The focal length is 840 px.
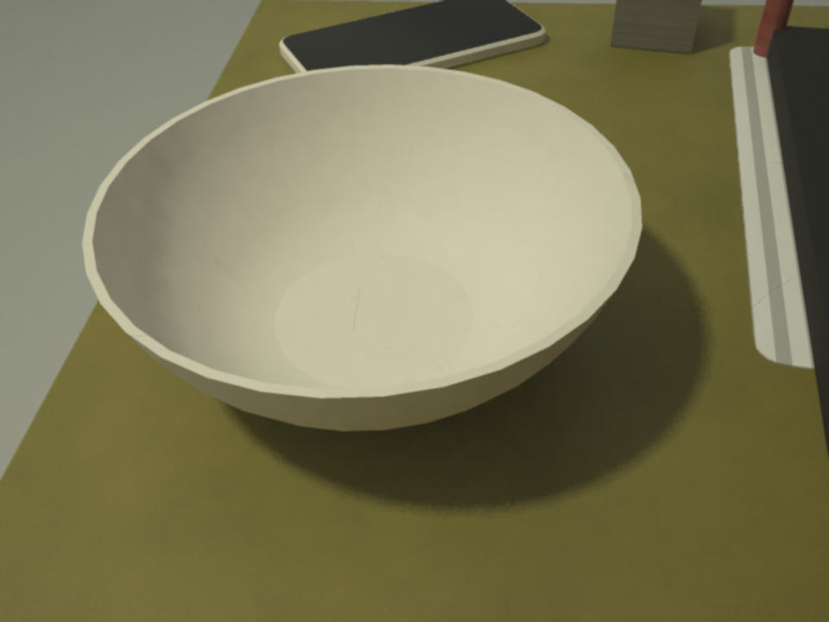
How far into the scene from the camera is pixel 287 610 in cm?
22.9

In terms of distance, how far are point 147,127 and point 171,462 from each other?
1.82 meters

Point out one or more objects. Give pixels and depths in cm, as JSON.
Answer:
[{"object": "bowl", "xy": [363, 243], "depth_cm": 33.8}]

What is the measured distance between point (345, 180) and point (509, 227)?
0.235 feet

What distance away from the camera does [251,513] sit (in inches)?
9.92

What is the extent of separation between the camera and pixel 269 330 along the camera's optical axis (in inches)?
11.95

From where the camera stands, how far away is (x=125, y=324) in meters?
0.23

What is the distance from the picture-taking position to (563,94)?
1.420 feet

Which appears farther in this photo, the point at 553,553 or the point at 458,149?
the point at 458,149

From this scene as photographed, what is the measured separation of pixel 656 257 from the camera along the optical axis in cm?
33.5

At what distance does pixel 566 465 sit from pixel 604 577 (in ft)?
0.13

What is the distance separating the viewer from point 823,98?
0.39m

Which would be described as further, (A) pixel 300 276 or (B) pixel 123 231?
(A) pixel 300 276

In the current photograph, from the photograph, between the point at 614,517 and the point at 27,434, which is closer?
the point at 614,517

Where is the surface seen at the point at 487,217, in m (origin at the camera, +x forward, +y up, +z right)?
(0.329, 0.037, 0.029)

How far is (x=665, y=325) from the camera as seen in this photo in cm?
30.6

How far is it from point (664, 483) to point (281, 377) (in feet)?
0.42

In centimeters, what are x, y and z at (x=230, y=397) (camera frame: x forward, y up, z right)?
(22.2, -2.3, -4.9)
